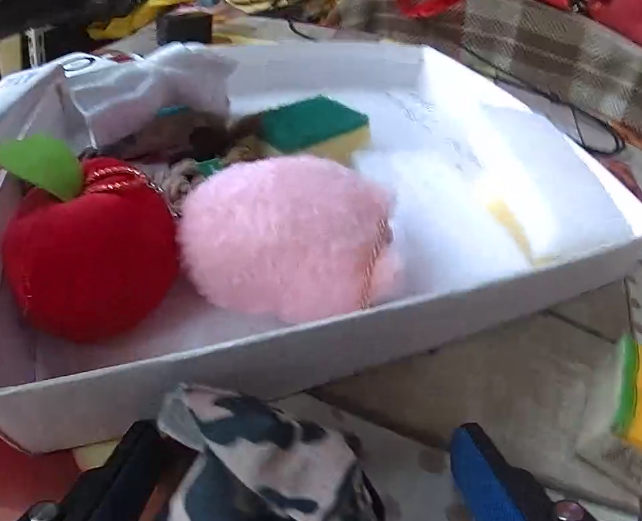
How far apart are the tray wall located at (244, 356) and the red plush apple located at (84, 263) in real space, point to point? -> 5.4cm
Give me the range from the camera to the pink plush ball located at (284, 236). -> 11.5cm
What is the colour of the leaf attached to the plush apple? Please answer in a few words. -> Bright green
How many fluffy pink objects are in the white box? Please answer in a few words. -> One fluffy pink object
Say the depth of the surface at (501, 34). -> 48.8cm
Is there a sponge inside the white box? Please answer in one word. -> Yes
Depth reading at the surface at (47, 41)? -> 71.1cm
